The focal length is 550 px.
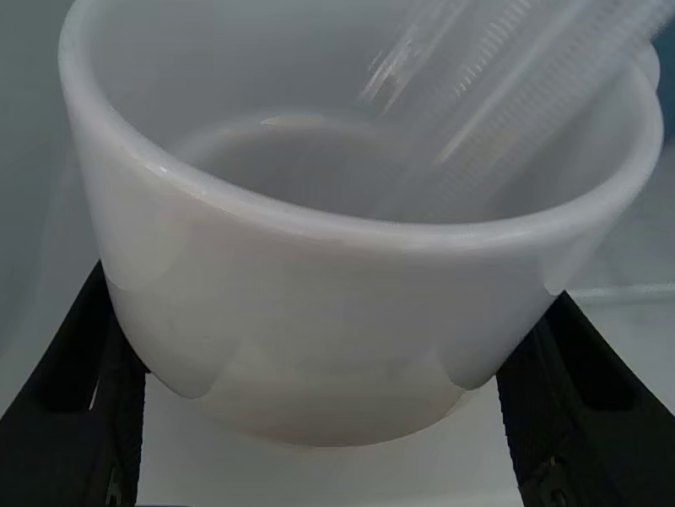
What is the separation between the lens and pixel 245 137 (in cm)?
12.5

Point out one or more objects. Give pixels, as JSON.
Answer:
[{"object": "cup", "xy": [352, 248]}]

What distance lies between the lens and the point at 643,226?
246mm

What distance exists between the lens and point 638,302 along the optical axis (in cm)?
21.9

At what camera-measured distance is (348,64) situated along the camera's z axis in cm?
12.2
